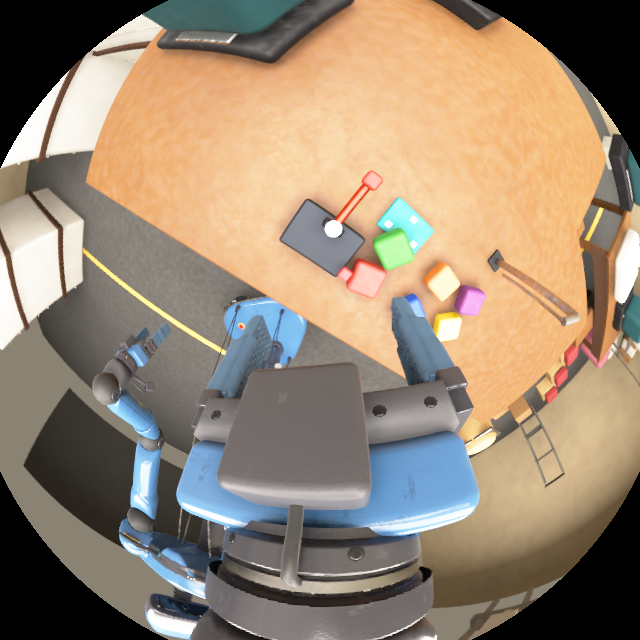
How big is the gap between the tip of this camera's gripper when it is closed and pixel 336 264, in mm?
397

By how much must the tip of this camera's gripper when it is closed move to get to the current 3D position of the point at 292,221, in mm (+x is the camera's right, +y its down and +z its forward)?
(-72, -238, 314)

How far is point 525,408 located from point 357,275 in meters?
2.88

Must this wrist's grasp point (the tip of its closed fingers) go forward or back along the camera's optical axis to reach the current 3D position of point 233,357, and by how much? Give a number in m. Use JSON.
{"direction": "back", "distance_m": 0.042}

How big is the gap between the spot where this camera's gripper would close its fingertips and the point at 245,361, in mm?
69

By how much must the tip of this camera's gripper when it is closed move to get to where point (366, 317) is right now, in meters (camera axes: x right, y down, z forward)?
(0.141, -0.009, 0.508)

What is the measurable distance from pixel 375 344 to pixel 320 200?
0.49 meters

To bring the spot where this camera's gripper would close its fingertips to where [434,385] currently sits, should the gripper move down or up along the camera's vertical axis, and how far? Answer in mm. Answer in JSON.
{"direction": "down", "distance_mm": 22}

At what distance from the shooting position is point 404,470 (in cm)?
4.4

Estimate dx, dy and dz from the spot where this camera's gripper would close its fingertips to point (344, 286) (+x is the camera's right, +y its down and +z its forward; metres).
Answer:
(0.065, -0.099, 0.455)

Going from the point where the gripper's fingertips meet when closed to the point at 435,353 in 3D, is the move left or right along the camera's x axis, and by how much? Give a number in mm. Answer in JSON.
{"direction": "right", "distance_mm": 49}

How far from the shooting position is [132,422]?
0.36m

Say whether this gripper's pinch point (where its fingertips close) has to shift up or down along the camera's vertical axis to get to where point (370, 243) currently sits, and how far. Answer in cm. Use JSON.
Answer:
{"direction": "up", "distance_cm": 20.8}

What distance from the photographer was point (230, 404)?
2.95 inches

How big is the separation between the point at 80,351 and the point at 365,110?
5.30 metres

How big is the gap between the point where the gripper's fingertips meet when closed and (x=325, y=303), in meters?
0.49

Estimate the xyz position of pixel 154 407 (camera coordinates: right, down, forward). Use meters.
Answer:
(-2.894, 1.530, 2.721)

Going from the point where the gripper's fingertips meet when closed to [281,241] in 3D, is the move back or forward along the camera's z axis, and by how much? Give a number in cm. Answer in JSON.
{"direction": "forward", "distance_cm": 34.2}

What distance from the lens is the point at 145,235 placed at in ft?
4.05

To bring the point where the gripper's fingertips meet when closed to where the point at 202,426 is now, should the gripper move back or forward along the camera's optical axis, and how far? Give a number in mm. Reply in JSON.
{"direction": "back", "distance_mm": 92}
